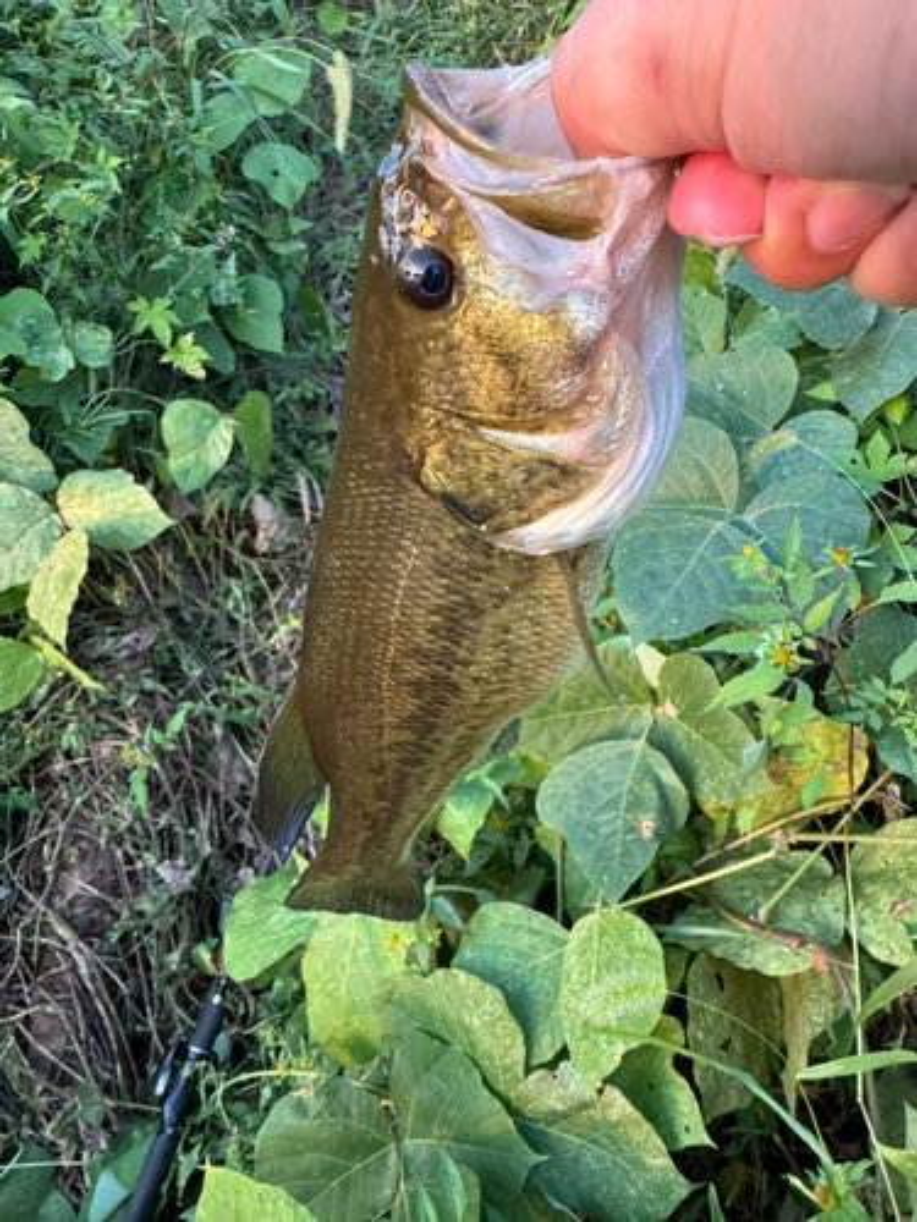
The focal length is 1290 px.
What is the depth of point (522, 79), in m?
0.441
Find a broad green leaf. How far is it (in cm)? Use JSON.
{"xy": [610, 988], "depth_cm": 61.4}
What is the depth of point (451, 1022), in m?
0.662
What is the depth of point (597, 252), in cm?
43.4
